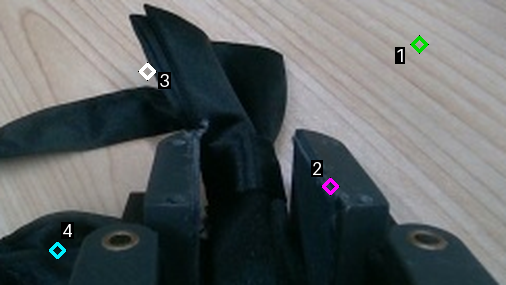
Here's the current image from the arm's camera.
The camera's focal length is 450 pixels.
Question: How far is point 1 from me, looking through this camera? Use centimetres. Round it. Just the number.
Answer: 14

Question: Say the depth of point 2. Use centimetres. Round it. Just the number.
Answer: 8

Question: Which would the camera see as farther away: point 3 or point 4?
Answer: point 3

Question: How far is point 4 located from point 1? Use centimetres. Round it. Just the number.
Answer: 12

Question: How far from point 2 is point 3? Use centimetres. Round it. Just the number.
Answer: 8

